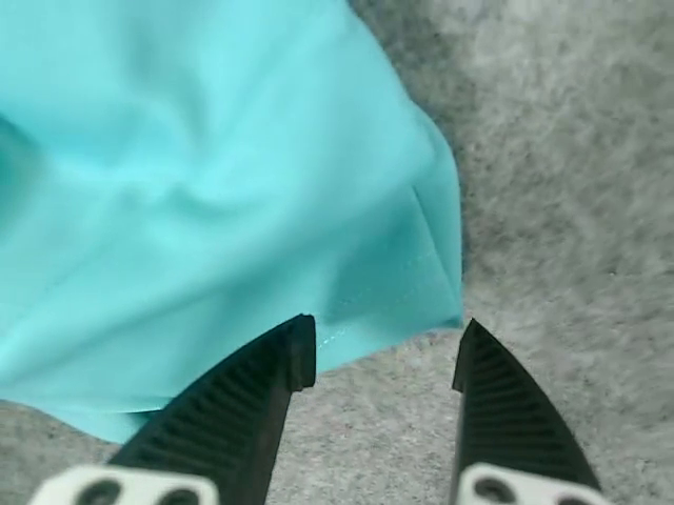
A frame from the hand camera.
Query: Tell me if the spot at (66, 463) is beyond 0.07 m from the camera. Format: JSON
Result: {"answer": true}
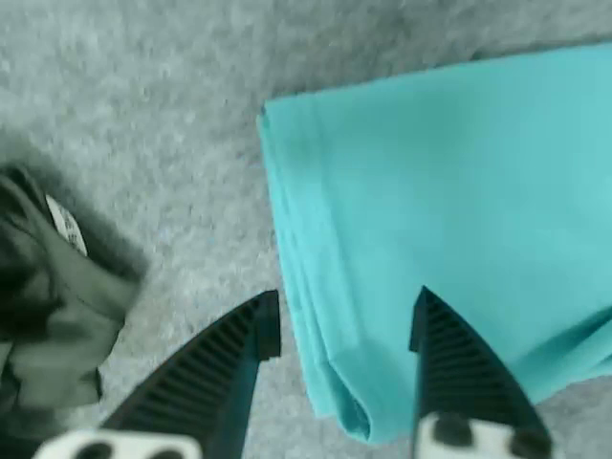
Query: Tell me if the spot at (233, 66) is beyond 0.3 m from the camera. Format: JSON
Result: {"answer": false}
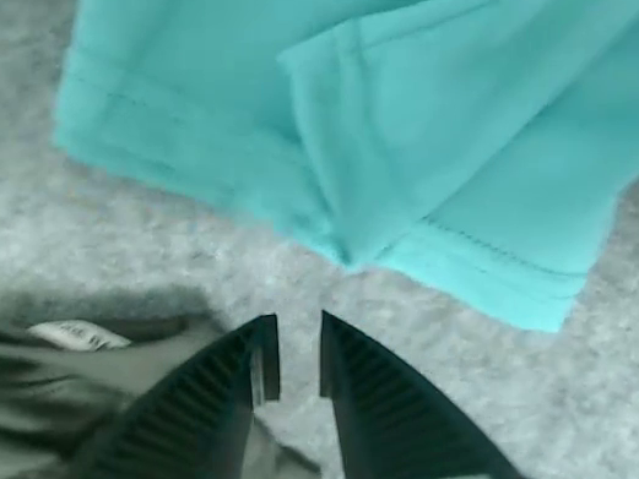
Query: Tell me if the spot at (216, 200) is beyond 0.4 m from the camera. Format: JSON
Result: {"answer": false}
